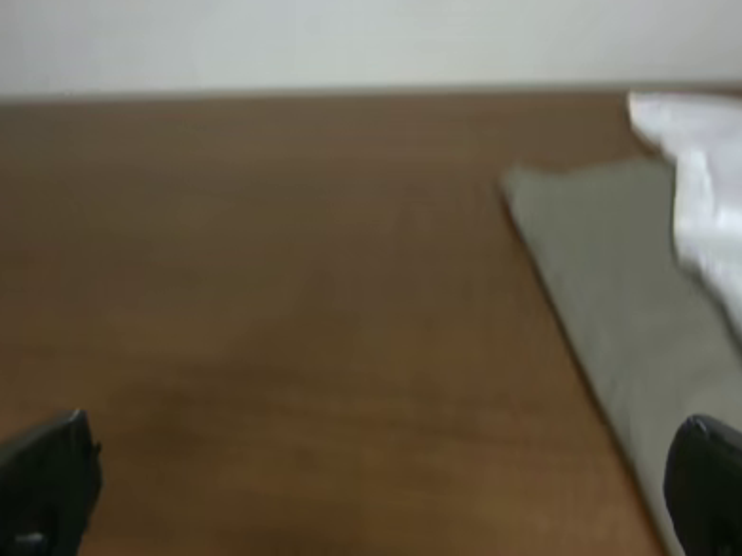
Which way, right or left, is the wrong direction to pan the camera to centre the grey garment at 663,361?
left
To set a sponge in the opposite half of the image from the grey garment at 663,361, should the robot put it in the left or right half?
left
